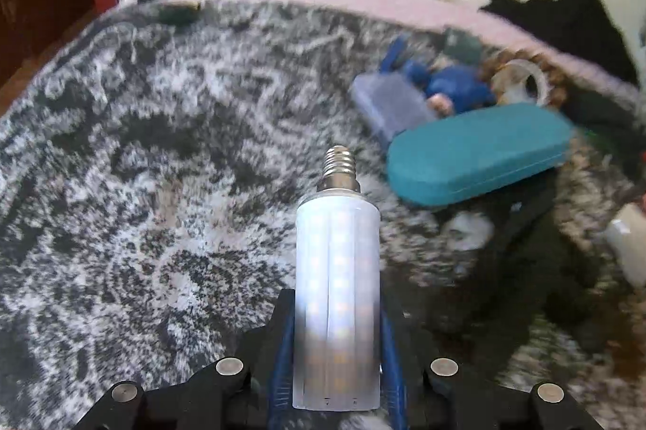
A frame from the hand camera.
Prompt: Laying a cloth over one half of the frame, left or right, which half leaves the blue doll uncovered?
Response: left

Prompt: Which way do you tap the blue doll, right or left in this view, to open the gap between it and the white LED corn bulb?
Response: right

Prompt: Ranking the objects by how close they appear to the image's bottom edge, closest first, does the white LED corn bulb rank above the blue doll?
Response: yes

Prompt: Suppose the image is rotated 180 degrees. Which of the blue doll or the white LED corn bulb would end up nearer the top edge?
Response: the white LED corn bulb

